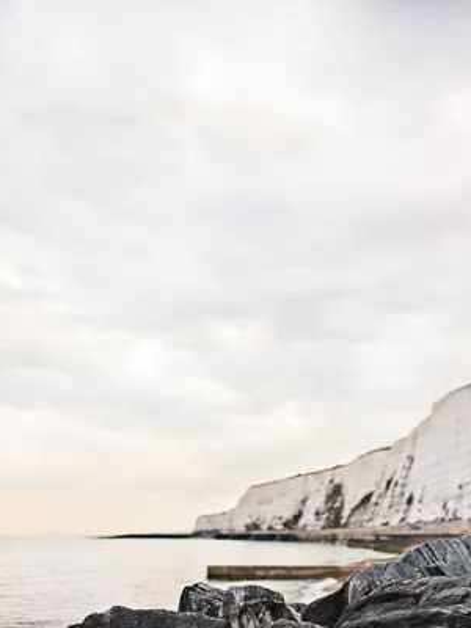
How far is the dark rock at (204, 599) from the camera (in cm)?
579.3
